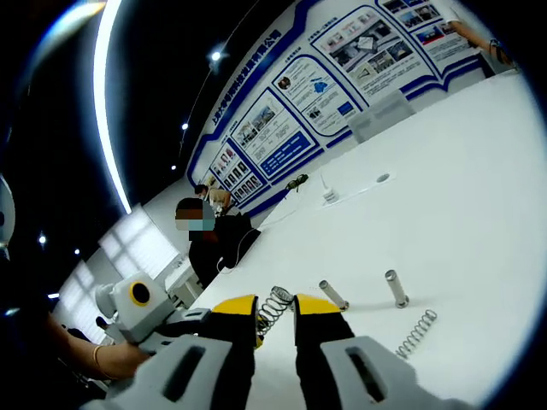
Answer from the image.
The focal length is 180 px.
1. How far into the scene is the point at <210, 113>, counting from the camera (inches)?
108.7 in
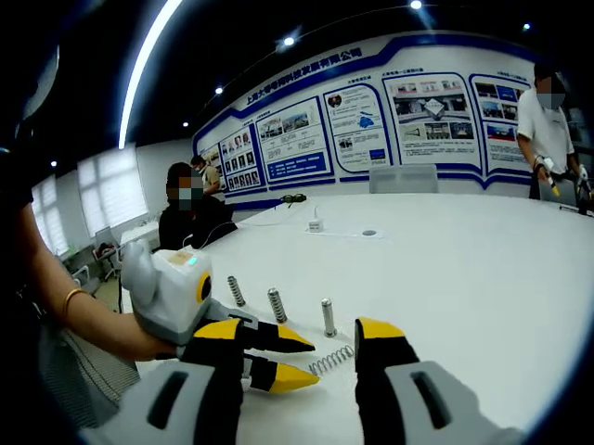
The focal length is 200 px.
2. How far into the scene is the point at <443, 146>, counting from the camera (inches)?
58.3 in
